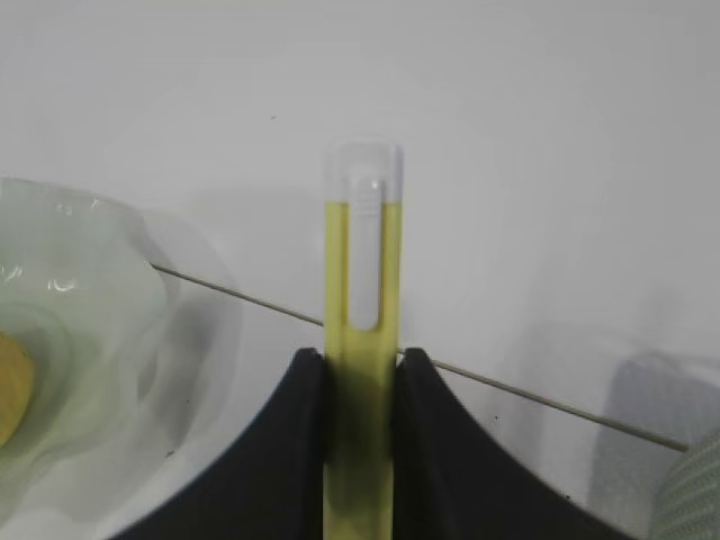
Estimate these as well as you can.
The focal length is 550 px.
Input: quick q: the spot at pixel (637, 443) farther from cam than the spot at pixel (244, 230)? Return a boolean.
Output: False
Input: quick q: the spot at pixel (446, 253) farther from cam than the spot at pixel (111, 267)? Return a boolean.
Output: True
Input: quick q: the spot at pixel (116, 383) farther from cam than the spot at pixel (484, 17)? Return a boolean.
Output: False
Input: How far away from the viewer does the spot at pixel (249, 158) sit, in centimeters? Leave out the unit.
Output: 46
